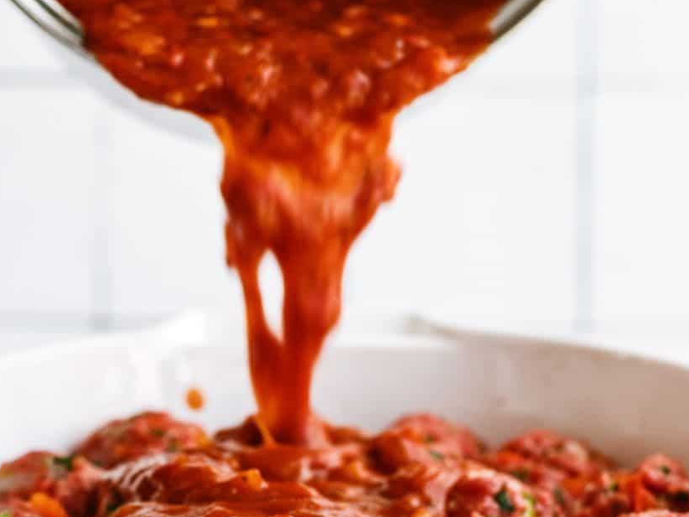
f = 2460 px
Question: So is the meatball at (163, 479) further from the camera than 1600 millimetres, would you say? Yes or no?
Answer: no

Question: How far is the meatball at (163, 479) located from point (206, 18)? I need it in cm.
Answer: Looks like 13.9 centimetres.

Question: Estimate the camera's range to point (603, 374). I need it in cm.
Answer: Its depth is about 81.4 centimetres.

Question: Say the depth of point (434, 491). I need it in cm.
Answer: The camera is 71.4 centimetres from point (434, 491).

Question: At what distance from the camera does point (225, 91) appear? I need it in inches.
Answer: Roughly 28.3 inches from the viewpoint.

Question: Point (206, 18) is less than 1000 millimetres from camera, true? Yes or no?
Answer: yes

